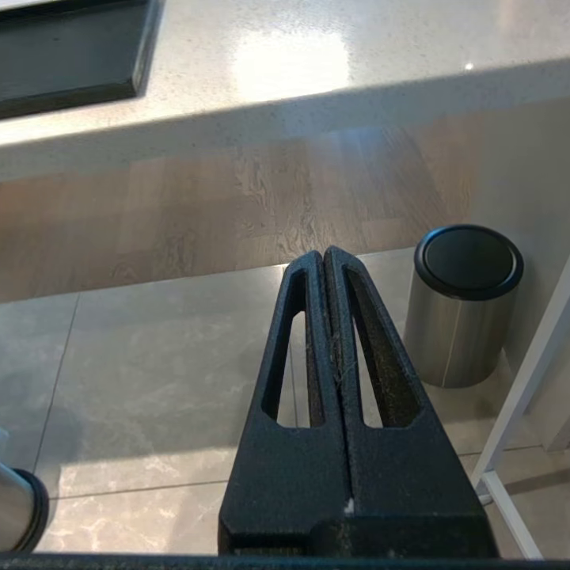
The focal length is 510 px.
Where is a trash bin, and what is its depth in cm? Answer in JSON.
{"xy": [469, 262], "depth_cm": 96.9}
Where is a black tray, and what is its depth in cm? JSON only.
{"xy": [50, 56], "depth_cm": 52.9}
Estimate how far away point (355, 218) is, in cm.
151.8
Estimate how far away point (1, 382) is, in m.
1.282
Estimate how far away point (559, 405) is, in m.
0.942
